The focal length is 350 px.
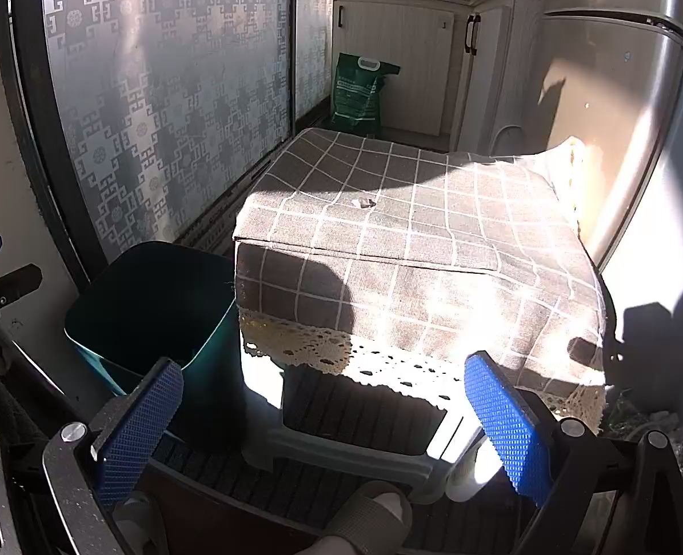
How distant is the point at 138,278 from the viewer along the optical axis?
0.504m

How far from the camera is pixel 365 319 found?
25.0cm

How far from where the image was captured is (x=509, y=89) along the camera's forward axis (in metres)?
0.560

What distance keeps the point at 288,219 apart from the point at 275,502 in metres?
0.474

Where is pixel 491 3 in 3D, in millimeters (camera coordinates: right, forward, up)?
(409, 646, 703)

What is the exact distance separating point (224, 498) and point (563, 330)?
1.776 ft

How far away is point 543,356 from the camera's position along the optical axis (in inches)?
9.11

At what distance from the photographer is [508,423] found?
0.276 ft

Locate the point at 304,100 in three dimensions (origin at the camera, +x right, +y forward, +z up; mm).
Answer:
(-151, 1363, 758)

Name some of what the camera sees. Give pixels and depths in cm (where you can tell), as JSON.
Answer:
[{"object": "grey checked cloth", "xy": [414, 236], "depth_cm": 24.3}, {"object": "small pale scrap", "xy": [364, 203]}]

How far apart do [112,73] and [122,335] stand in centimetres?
44.0

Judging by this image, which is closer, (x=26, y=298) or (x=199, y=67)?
(x=26, y=298)

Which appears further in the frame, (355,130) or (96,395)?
(355,130)

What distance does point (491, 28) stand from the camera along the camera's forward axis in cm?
58.0

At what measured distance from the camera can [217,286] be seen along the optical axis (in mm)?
519

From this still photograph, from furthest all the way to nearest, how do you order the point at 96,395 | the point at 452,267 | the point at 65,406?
the point at 96,395 > the point at 65,406 > the point at 452,267

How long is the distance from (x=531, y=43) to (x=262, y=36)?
72.4 centimetres

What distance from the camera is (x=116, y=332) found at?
0.481m
